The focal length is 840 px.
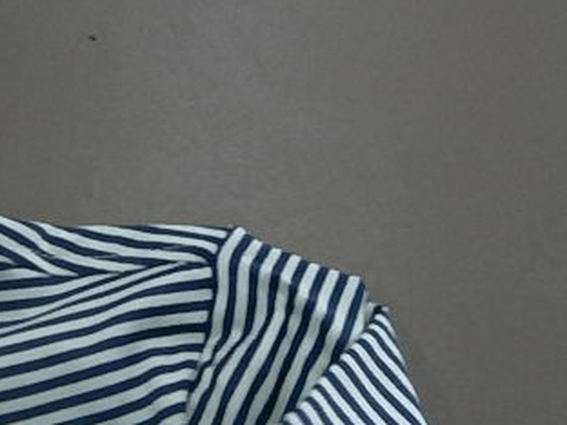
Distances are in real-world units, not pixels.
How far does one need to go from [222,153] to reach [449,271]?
0.084 m

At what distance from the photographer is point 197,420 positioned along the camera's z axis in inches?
9.06

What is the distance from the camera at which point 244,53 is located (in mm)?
309

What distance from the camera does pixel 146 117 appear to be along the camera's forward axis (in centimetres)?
28.9

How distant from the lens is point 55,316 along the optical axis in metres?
0.241

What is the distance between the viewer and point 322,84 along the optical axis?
30.6cm

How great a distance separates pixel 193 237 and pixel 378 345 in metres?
0.065

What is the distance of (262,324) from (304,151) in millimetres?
71

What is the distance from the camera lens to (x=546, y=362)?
261 millimetres

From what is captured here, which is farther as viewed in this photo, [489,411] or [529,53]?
[529,53]

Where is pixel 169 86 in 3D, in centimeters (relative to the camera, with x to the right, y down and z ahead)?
(-4.0, -4.5, 29.7)

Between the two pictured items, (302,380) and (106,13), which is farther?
(106,13)

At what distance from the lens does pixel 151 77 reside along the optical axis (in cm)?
29.8

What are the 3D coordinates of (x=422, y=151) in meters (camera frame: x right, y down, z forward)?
(0.048, -0.021, 0.296)

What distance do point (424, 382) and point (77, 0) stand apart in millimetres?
186

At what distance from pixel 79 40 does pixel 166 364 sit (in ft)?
0.429

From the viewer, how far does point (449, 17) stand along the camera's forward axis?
0.332 metres

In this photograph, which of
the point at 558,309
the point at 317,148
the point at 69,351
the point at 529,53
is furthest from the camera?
the point at 529,53

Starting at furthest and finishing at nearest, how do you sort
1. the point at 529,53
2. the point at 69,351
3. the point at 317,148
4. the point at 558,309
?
the point at 529,53 > the point at 317,148 > the point at 558,309 > the point at 69,351

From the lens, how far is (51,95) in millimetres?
288

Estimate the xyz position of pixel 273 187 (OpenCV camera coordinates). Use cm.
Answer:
(-0.3, -0.8, 28.1)

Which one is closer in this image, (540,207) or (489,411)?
(489,411)

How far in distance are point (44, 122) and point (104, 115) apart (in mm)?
21
